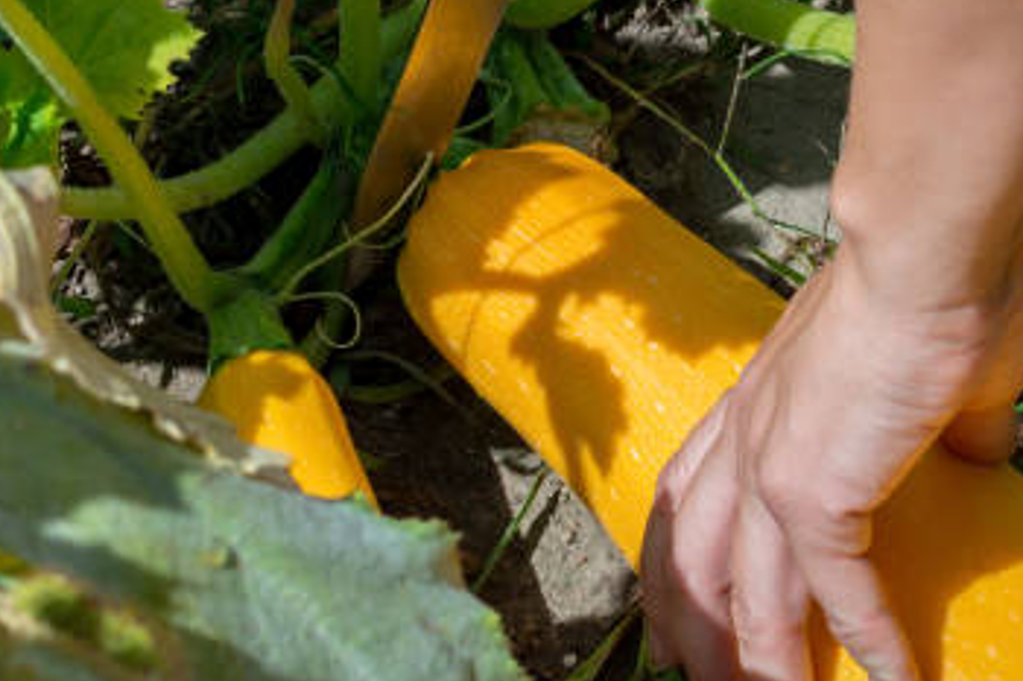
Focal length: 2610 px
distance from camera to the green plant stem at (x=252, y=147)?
915 millimetres

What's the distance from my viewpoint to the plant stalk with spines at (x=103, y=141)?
761 millimetres

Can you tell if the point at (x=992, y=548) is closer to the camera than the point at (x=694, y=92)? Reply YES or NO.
YES

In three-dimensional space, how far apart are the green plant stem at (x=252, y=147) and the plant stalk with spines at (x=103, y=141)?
156 millimetres

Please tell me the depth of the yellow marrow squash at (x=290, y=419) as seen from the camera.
824 millimetres

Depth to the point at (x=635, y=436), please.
834 millimetres

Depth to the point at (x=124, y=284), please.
971 millimetres

